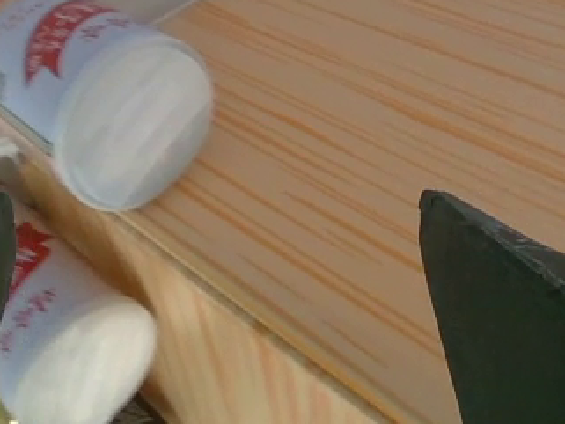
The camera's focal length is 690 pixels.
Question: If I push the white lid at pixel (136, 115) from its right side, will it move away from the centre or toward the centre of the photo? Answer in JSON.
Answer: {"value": "away from the centre"}

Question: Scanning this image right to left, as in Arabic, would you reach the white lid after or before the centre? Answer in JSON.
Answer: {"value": "after"}

